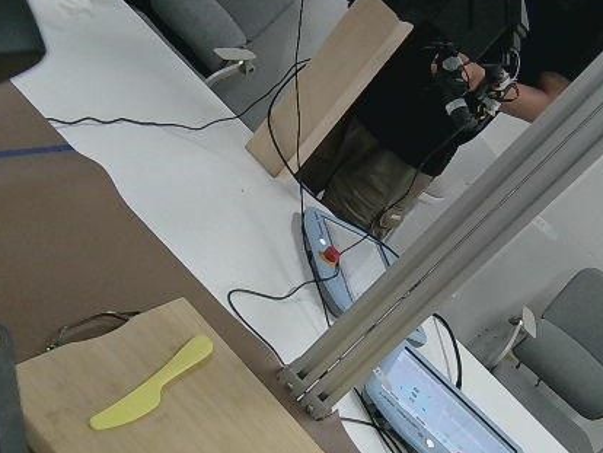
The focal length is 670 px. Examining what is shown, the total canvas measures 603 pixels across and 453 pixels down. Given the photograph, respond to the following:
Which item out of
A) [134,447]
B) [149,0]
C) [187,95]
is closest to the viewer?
[134,447]

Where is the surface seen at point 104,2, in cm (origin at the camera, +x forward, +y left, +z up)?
(149.0, 41.9, 47.7)

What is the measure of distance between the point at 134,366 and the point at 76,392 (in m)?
0.066

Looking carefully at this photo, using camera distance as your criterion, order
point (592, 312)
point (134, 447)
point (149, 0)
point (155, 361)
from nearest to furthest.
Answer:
point (134, 447)
point (155, 361)
point (592, 312)
point (149, 0)

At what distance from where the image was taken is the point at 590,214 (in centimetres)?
236.1

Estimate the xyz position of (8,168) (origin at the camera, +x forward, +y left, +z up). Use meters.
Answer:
(0.712, 0.300, 0.059)

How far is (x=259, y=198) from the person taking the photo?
1.278 meters

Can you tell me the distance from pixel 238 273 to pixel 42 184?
37.8 centimetres

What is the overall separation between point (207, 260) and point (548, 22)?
1045 millimetres

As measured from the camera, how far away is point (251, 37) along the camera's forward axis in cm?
244.6

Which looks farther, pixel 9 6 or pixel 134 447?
pixel 134 447

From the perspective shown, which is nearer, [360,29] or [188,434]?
[188,434]

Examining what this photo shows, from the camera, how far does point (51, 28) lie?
1.250 metres

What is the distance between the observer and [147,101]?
1.280 metres

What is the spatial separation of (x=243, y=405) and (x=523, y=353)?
6.090 feet

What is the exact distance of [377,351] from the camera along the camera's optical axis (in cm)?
66.5

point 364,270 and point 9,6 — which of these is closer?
point 9,6

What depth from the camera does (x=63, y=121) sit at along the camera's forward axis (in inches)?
41.21

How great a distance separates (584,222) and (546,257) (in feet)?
0.606

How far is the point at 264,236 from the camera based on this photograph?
1.176 m

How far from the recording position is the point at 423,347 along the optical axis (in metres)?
1.241

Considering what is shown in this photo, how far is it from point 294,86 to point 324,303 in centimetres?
46.6

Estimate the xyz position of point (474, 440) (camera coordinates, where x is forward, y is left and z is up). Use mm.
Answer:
(1050, -276, -343)
